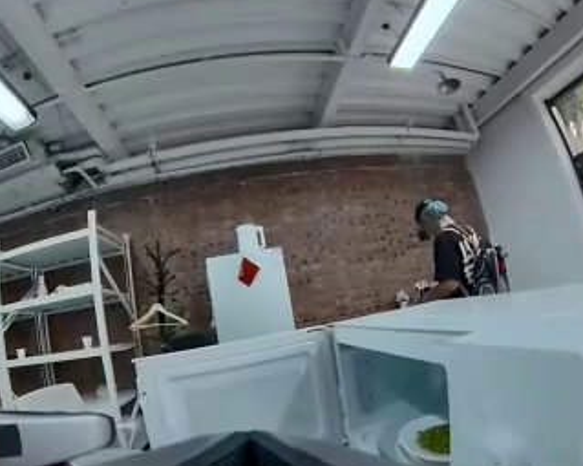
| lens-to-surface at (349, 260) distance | 2.45 metres. |
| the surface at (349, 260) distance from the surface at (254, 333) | 1.21 metres. |
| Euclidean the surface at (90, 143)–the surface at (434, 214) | 2.73 metres. |
